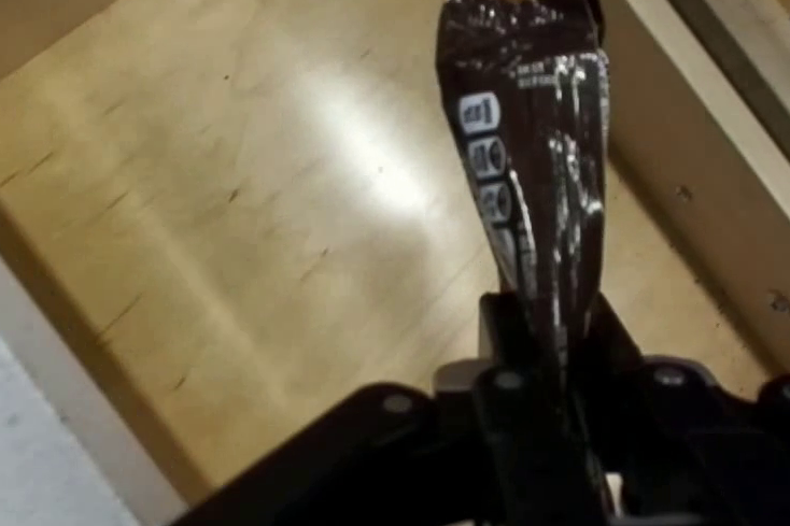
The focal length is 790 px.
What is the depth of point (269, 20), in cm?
36.1
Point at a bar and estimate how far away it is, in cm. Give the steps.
Position in the image: (551, 129)
Edges: (519, 0), (531, 332)
Span in pixels = √((531 − 519)² + (332 − 0)²) = 332 px
Real span ≈ 6.4 cm
Depth = focal length × real span ÷ span in pixels = 790 × 6.4 ÷ 332 = 15.2 cm
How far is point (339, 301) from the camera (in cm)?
35.6
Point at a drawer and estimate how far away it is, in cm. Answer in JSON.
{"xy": [189, 129], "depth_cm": 35.6}
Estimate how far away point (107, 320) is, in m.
0.350
